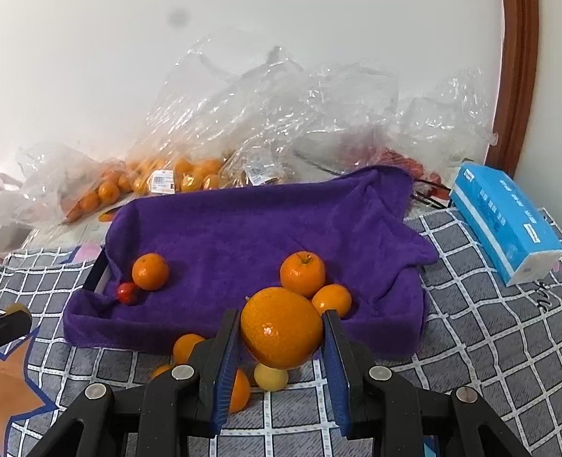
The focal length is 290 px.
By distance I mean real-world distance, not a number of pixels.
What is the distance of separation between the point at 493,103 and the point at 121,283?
2.267ft

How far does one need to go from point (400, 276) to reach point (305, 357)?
0.174 meters

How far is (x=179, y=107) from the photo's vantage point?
0.394m

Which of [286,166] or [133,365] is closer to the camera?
[133,365]

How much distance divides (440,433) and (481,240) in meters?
0.299

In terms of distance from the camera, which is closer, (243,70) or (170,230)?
(170,230)

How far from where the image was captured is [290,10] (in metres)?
0.361

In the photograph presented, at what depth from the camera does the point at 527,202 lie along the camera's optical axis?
260 mm

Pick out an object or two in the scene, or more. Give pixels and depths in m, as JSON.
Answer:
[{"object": "blue tissue pack", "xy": [506, 224], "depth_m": 0.241}]

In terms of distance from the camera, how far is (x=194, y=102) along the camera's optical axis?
39.6 centimetres

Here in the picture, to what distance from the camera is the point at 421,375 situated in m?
0.194

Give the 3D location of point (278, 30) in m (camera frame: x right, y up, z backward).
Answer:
(-0.004, 0.311, -0.382)

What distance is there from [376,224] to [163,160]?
334 millimetres

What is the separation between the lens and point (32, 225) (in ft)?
1.406

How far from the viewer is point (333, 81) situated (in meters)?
0.253

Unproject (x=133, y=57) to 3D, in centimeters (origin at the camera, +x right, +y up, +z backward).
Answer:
(-24.7, 29.3, -38.8)

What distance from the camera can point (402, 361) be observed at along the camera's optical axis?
210mm
